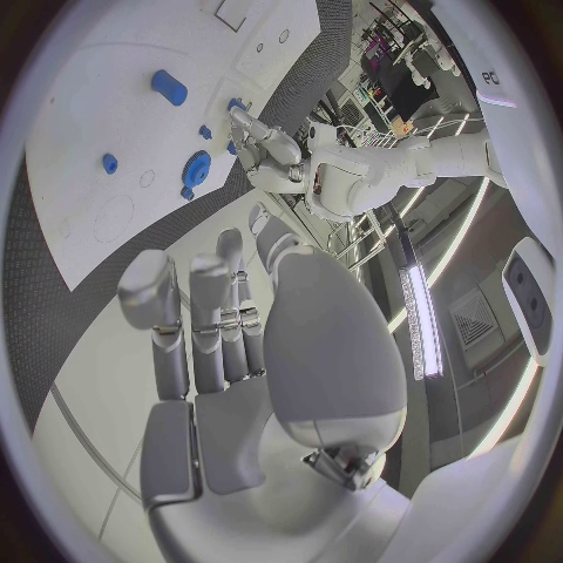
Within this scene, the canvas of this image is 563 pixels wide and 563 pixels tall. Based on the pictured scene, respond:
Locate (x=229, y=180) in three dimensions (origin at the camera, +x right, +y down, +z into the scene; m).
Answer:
(-0.141, -0.248, 0.430)

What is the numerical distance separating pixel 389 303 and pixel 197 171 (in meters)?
2.905

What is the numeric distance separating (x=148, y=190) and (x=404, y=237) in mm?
873

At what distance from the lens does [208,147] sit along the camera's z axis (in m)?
0.234

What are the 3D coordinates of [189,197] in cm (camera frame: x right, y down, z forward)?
(-16.7, -13.1, 26.3)

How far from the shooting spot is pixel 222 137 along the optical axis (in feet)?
0.809

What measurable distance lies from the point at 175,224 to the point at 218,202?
19.2 cm

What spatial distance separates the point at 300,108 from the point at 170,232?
521 mm

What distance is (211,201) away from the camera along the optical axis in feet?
1.400

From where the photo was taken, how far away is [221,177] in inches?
14.47

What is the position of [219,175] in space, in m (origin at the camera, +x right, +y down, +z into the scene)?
(-0.142, -0.217, 0.352)

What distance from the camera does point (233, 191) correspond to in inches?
21.04

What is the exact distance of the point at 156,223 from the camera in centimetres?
25.2

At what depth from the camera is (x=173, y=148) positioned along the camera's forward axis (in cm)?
16.6

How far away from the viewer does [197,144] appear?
206 millimetres

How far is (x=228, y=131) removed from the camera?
9.71 inches

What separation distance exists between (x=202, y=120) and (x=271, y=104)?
0.698 feet

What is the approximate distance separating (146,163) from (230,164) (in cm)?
25.4
